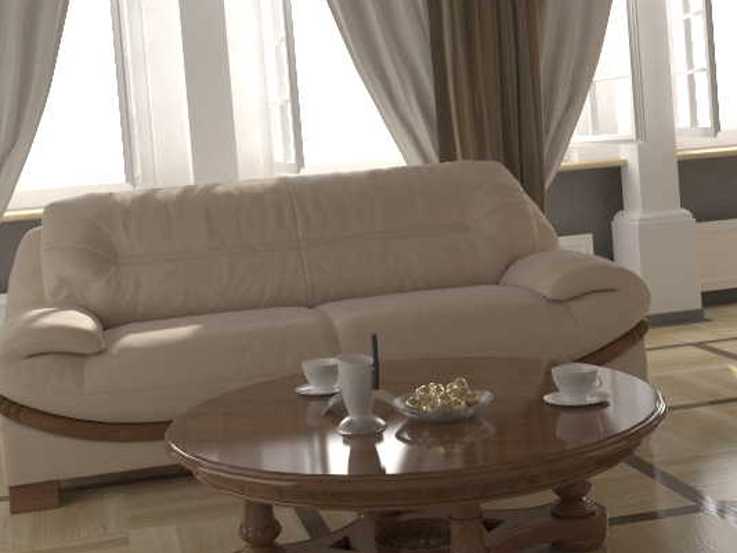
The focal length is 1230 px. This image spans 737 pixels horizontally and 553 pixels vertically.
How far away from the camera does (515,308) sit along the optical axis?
3.97 metres

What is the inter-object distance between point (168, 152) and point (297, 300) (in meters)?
1.69

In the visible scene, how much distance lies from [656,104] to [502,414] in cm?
345

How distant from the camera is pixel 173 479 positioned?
3921mm

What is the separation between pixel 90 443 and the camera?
12.2 ft

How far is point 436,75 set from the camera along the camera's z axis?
516 cm

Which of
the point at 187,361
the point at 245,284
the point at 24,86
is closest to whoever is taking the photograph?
the point at 187,361

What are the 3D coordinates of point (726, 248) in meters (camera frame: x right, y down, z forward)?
(1.82, -0.15, 6.29)

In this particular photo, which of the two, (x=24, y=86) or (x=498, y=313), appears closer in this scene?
(x=498, y=313)

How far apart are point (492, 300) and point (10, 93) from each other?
2162mm

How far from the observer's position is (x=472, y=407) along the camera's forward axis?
271 cm

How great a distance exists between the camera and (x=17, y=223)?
5599 millimetres

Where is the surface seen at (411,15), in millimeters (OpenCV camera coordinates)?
(183, -1110, 5160)

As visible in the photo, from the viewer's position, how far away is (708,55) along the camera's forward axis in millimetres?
5672

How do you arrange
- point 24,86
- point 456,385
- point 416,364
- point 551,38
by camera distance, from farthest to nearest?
point 551,38 → point 24,86 → point 416,364 → point 456,385

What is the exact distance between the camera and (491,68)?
524 cm

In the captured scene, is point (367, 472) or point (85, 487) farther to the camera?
point (85, 487)

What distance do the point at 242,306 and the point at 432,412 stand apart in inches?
66.8

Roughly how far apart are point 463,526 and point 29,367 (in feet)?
5.28

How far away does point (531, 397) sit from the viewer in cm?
292

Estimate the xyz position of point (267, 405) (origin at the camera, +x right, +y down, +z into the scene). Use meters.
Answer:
(-0.25, 0.32, 3.05)

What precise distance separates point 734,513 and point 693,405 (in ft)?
3.81

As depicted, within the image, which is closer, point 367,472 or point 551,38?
point 367,472
